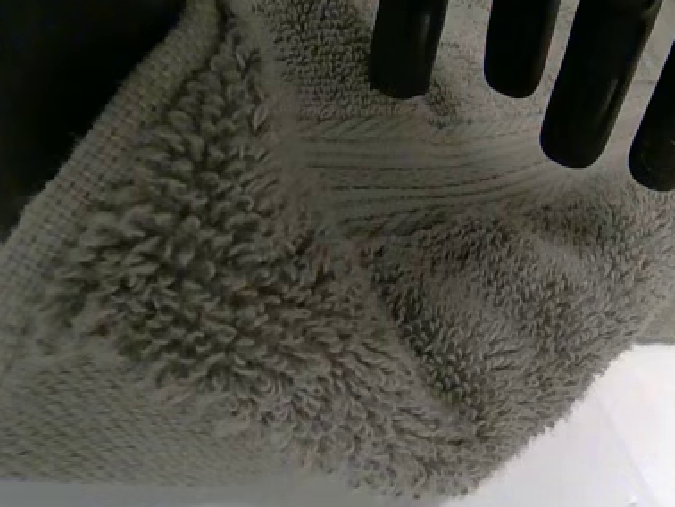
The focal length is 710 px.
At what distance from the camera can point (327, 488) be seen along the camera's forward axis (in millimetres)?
120

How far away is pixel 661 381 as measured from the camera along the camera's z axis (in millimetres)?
195

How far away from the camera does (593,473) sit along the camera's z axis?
0.159 meters

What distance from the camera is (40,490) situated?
10.1cm

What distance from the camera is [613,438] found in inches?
6.69

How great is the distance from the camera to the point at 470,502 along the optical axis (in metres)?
0.135

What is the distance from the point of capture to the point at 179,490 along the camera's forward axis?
0.110m
